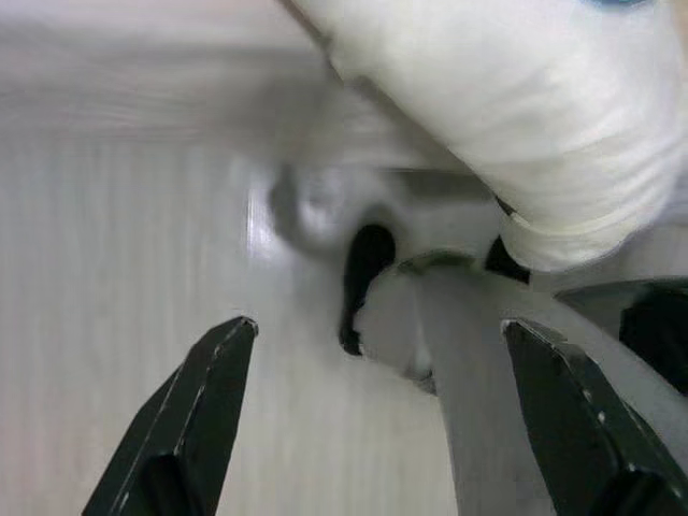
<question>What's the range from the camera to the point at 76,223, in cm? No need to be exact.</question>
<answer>Its depth is about 59 cm.</answer>
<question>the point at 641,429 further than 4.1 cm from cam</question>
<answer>Yes.</answer>
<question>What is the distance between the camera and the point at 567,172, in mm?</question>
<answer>I'd say 198 mm.</answer>
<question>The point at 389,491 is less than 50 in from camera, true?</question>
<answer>Yes.</answer>
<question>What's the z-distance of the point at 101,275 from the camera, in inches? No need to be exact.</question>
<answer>About 24 in.</answer>
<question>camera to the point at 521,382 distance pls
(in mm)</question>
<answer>100 mm from the camera.</answer>
